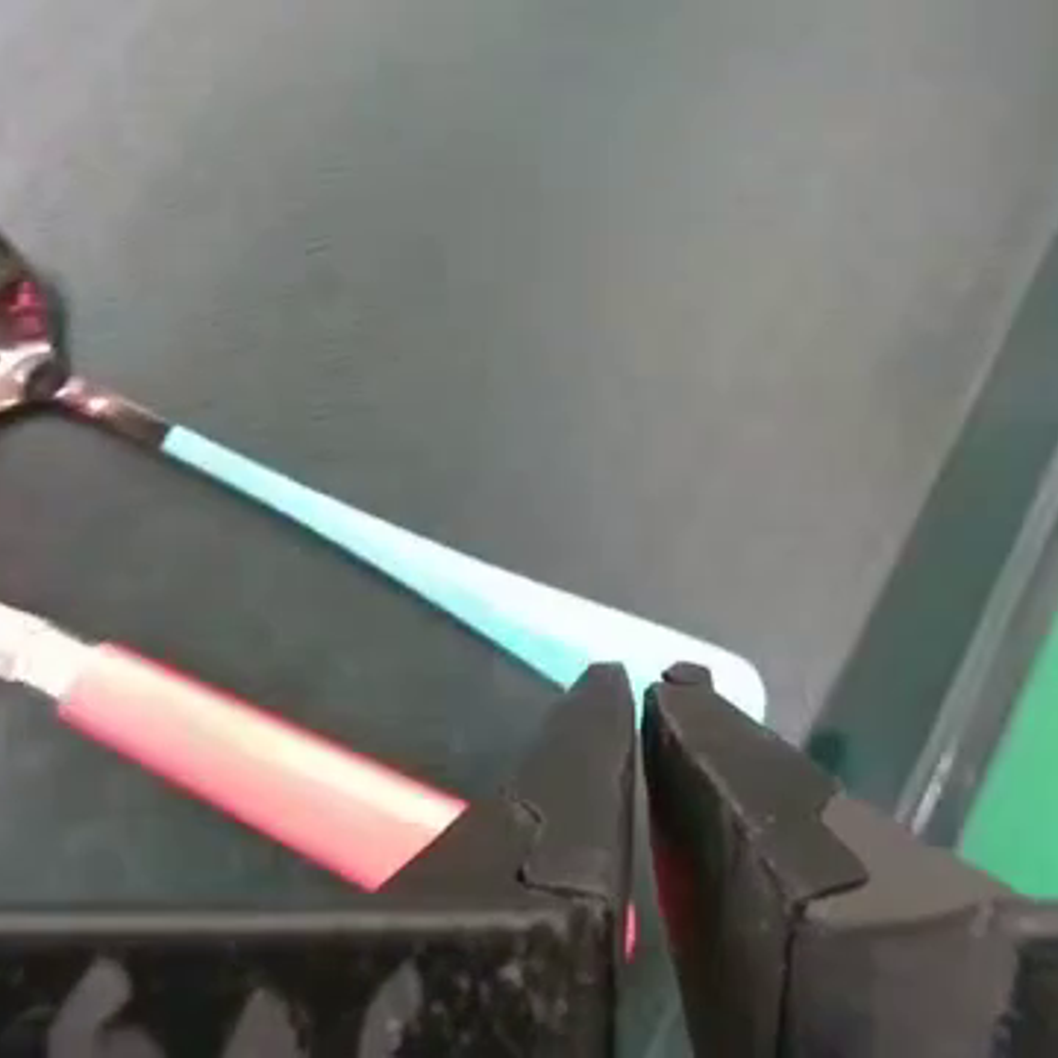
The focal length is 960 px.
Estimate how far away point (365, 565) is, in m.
0.186
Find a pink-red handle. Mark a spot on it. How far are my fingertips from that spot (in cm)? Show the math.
Where the fingertips would meet: pixel (636, 707), depth ≈ 11.0 cm
Pink-red handle: pixel (315, 794), depth ≈ 16.9 cm
Ahead = object depth - fingertip depth = 16.9 - 11.0 = 5.9 cm
Right of the fingertips ≈ -5.1 cm
Down from the fingertips ≈ 2.6 cm
Distance = √(ahead² + right² + down²) = √(5.9² + (-5.1)² + 2.6²) = 8.2 cm
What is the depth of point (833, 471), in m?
0.196
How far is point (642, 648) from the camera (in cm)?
18.2
